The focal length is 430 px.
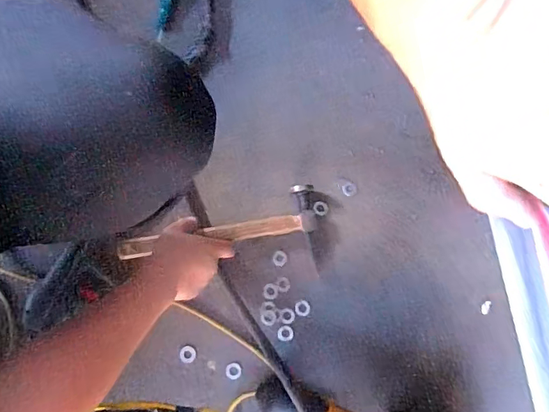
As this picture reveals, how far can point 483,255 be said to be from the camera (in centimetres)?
70.8

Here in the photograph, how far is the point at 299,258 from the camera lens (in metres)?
0.683

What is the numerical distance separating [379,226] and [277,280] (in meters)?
0.189

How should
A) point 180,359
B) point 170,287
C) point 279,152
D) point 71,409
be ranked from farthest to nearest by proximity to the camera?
1. point 279,152
2. point 180,359
3. point 170,287
4. point 71,409

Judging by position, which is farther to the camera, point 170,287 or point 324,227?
point 324,227

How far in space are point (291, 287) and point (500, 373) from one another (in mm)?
335

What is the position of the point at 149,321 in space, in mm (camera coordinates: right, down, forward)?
(-148, 137, 498)

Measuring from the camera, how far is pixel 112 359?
44.4 cm

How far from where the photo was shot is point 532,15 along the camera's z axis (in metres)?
0.192

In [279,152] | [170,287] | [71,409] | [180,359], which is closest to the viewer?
[71,409]

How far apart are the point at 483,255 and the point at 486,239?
26mm

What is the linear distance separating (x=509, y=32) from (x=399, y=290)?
1.805 feet

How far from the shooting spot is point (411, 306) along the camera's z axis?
2.280ft

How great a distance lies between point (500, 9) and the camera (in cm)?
19.4

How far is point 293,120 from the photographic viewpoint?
728mm

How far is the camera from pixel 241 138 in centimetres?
71.2

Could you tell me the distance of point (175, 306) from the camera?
0.654m

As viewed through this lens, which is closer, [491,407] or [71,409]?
[71,409]

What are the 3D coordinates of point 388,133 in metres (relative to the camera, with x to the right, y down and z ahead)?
(0.186, -0.120, 0.724)

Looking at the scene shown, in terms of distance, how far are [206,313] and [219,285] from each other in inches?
1.85

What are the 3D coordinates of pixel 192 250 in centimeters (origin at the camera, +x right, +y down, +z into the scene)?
(-11.6, 6.1, 58.9)

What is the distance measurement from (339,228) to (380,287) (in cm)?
11.1
